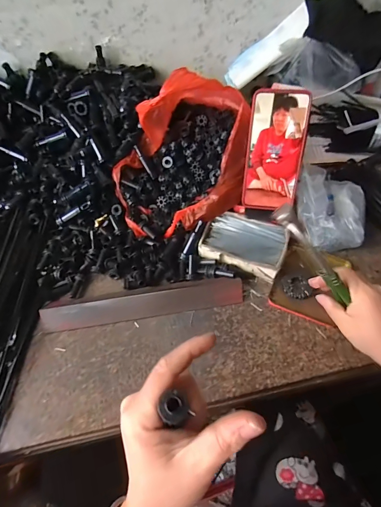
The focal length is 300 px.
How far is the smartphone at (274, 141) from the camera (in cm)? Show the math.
Edges: (283, 85), (270, 210)
Real size parallel to the image plane: about 18.1 cm
Apparent size = sqrt((283 - 270)^2 + (210 - 85)^2) = 126 px
Depth = focal length * real size / apparent size = 300 * 18.1 / 126 = 43.1 cm
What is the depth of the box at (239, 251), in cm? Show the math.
Edges: (205, 228), (283, 258)
Real size parallel to the image plane: about 13.3 cm
Apparent size = sqrt((283 - 205)^2 + (258 - 228)^2) = 84 px
Depth = focal length * real size / apparent size = 300 * 13.3 / 84 = 47.5 cm
